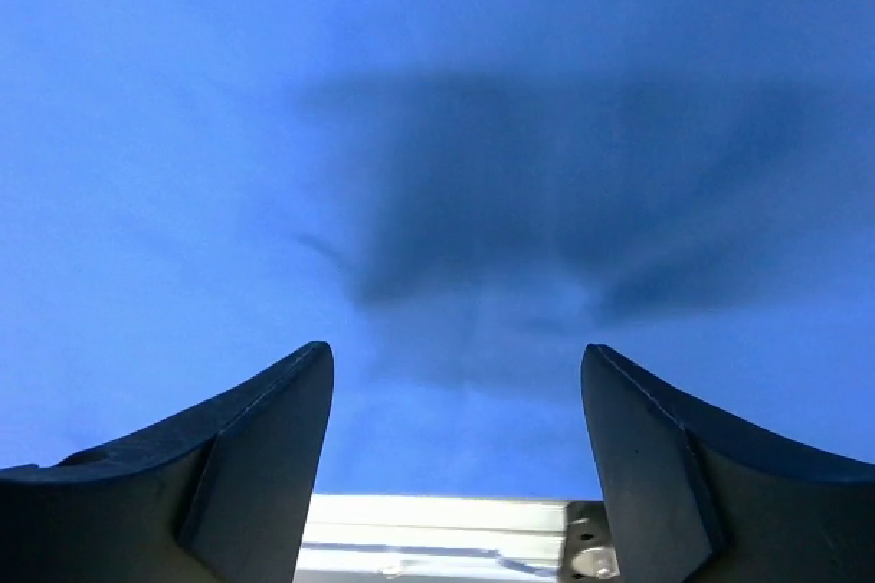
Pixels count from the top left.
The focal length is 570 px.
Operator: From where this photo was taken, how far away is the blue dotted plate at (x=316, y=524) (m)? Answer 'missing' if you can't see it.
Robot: missing
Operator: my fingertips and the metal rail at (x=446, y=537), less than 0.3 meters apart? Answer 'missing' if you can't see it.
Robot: Yes.
